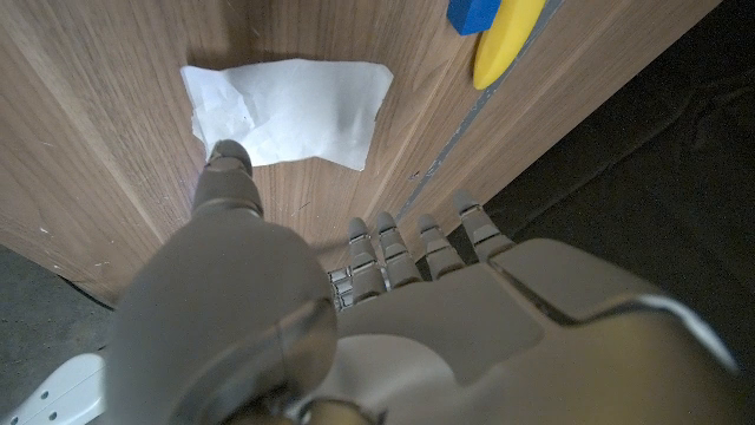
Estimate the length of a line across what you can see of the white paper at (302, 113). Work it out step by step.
Actual span ≈ 14.9 cm
Edge pixels: (194, 108), (374, 117)
Span in the image = sqrt((374 - 194)^2 + (117 - 108)^2) = 180 px
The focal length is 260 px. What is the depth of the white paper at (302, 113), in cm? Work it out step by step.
Distance from the camera = focal length * actual span / span in the image = 260 * 14.9 / 180 = 21.5 cm
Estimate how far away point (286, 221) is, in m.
0.386
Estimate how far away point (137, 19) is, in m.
0.144
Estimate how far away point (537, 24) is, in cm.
24.1
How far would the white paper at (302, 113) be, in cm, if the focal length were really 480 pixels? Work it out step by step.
Distance from the camera = focal length * actual span / span in the image = 480 * 14.9 / 180 = 39.7 cm
